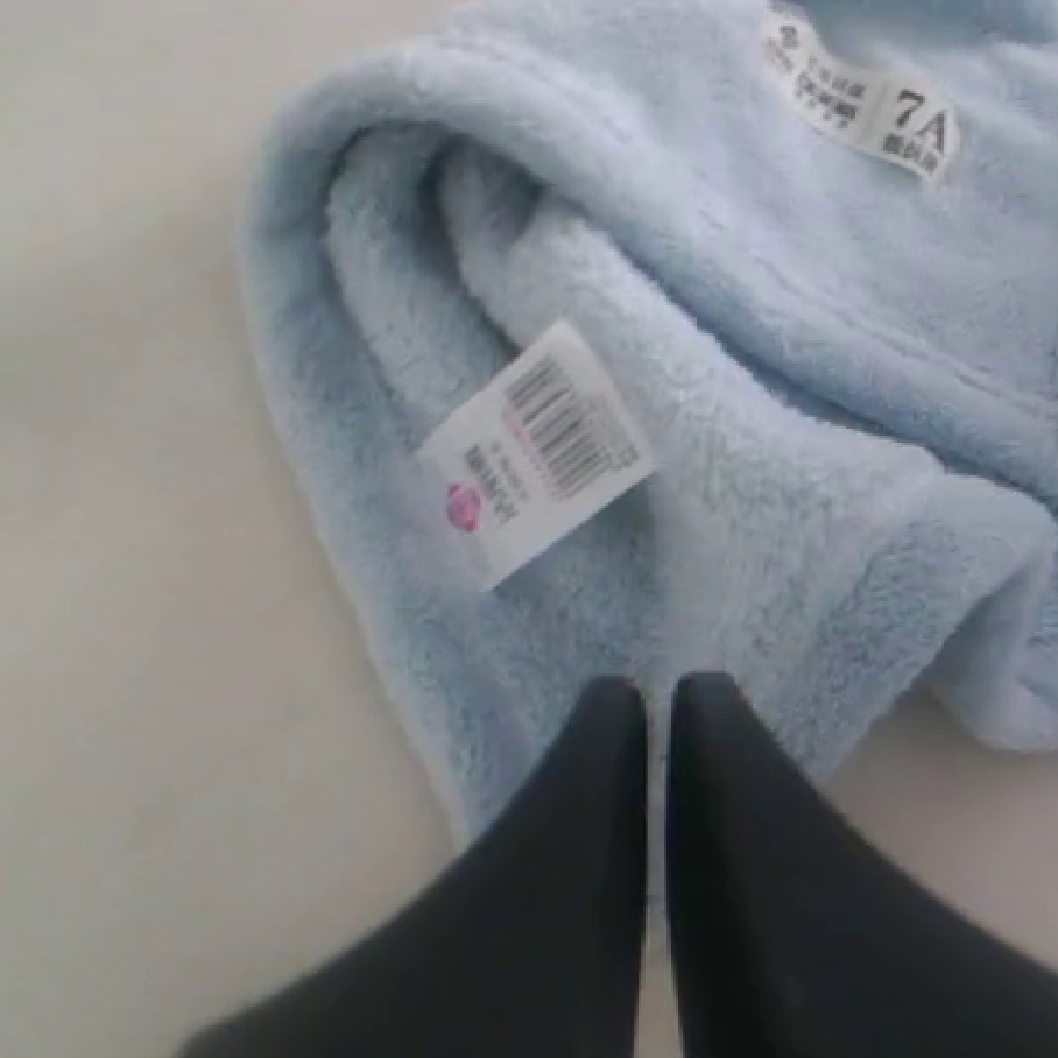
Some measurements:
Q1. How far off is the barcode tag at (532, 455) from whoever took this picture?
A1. 8 in

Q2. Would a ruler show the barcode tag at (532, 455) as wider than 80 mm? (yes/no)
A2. no

